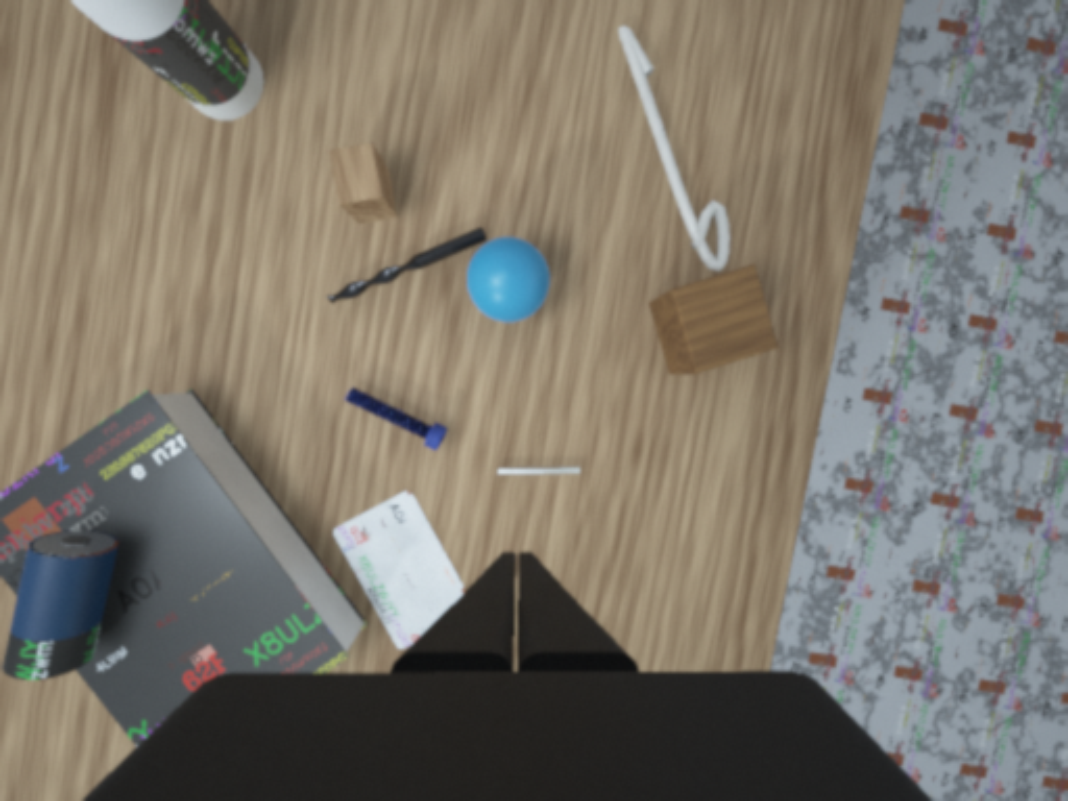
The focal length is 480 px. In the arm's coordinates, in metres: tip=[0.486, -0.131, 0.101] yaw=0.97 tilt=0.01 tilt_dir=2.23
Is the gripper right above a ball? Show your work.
Ball: pixel (507, 278)
Going straight down, the gripper lands at: (517, 470)
Gap right in the image: about -0.007 m
Gap up in the image: about 0.107 m
Image right, in the arm's axes = (cos(yaw), sin(yaw)) = (cos(0.97), sin(0.97)) = (0.565, 0.825)
Image up, in the arm's axes = (-sin(yaw), cos(yaw)) = (-0.825, 0.565)
Move = gap right * image right + gap up * image up = -0.007 * (0.565, 0.825) + 0.107 * (-0.825, 0.565) = (-0.092, 0.055) m
Target = tip + move = (0.486, -0.131) + (-0.092, 0.055) = (0.394, -0.076) m
Length of the move = sqrt((-0.092)^2 + 0.055^2) = 0.107 m
Lined up (within 0.02 m)? 0.107 >= 0.02, so no
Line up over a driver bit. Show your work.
Driver bit: pixel (539, 470)
Going straight down, the gripper lands at: (517, 470)
Gap right in the image: about 0.014 m
Gap up in the image: about 0.000 m
Image right, in the arm's axes = (cos(yaw), sin(yaw)) = (cos(0.97), sin(0.97)) = (0.565, 0.825)
Image up, in the arm's axes = (-sin(yaw), cos(yaw)) = (-0.825, 0.565)
Move = gap right * image right + gap up * image up = 0.014 * (0.565, 0.825) + 0.000 * (-0.825, 0.565) = (0.008, 0.012) m
Target = tip + move = (0.486, -0.131) + (0.008, 0.012) = (0.494, -0.119) m
Length of the move = sqrt(0.008^2 + 0.012^2) = 0.014 m
Lined up already (within 0.02 m)? 0.014 < 0.02, so yes
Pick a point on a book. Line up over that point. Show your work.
Book: pixel (180, 560)
Going straight down, the gripper lands at: (517, 470)
Gap right in the image: about -0.180 m
Gap up in the image: about -0.046 m
Image right, in the arm's axes = (cos(yaw), sin(yaw)) = (cos(0.97), sin(0.97)) = (0.565, 0.825)
Image up, in the arm's axes = (-sin(yaw), cos(yaw)) = (-0.825, 0.565)
Move = gap right * image right + gap up * image up = -0.180 * (0.565, 0.825) + (-0.046) * (-0.825, 0.565) = (-0.064, -0.174) m
Target = tip + move = (0.486, -0.131) + (-0.064, -0.174) = (0.422, -0.305) m
Length of the move = sqrt((-0.064)^2 + (-0.174)^2) = 0.185 m
Lined up already (within 0.02 m)? 0.185 >= 0.02, so no
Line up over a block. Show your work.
Block: pixel (714, 322)
Going straight down, the gripper lands at: (517, 470)
Gap right in the image: about 0.102 m
Gap up in the image: about 0.087 m
Image right, in the arm's axes = (cos(yaw), sin(yaw)) = (cos(0.97), sin(0.97)) = (0.565, 0.825)
Image up, in the arm's axes = (-sin(yaw), cos(yaw)) = (-0.825, 0.565)
Move = gap right * image right + gap up * image up = 0.102 * (0.565, 0.825) + 0.087 * (-0.825, 0.565) = (-0.014, 0.133) m
Target = tip + move = (0.486, -0.131) + (-0.014, 0.133) = (0.472, 0.002) m
Length of the move = sqrt((-0.014)^2 + 0.133^2) = 0.134 m
Lined up already (within 0.02 m)? 0.134 >= 0.02, so no
